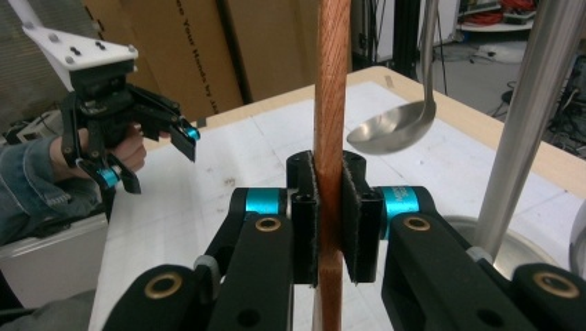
The spot at pixel (531,228) and the wooden handle @ (332,104) sit about 12 inches from each other.
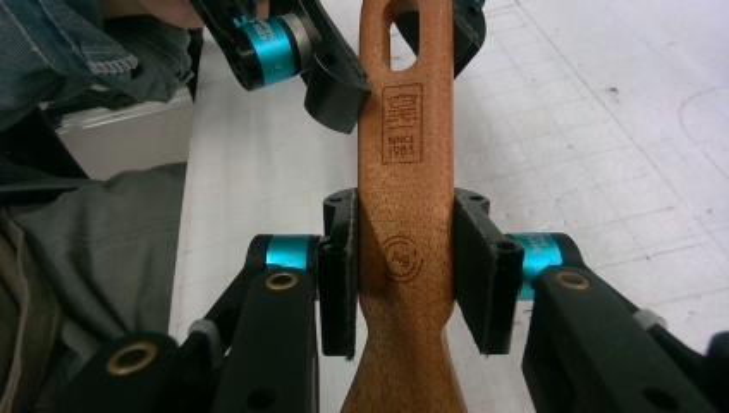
The handle @ (404,172) and the spot at pixel (475,384) sit about 4 inches from each other.
